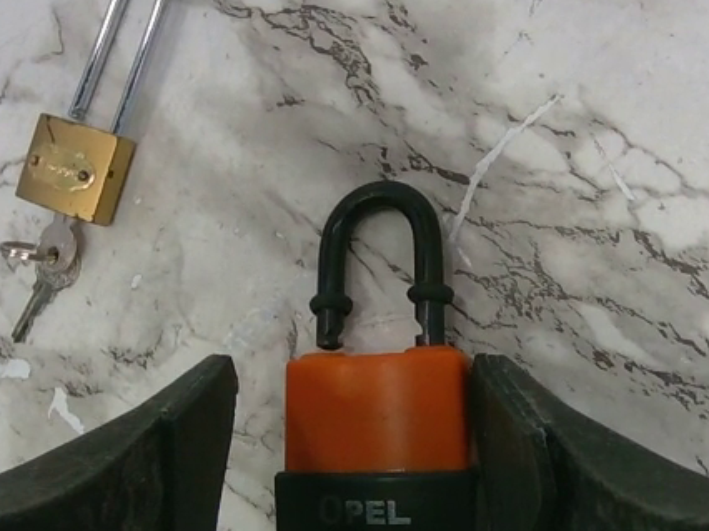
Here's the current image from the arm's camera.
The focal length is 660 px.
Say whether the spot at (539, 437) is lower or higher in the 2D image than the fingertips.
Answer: In the 2D image, the spot at (539, 437) appears lower than the fingertips.
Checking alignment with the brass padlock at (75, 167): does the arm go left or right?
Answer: Hmm, left.
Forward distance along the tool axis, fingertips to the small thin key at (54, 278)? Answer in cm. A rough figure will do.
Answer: 5 cm ahead.
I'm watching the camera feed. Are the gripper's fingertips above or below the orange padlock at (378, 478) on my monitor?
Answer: In the shot, the gripper's fingertips are above the orange padlock at (378, 478).
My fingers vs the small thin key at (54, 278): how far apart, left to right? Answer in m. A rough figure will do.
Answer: 0.09 m to the left.
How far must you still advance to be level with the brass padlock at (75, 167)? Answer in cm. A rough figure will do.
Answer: About 6 cm.
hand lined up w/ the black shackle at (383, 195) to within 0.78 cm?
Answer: No
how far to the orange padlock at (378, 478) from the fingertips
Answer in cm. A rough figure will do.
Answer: 3 cm.
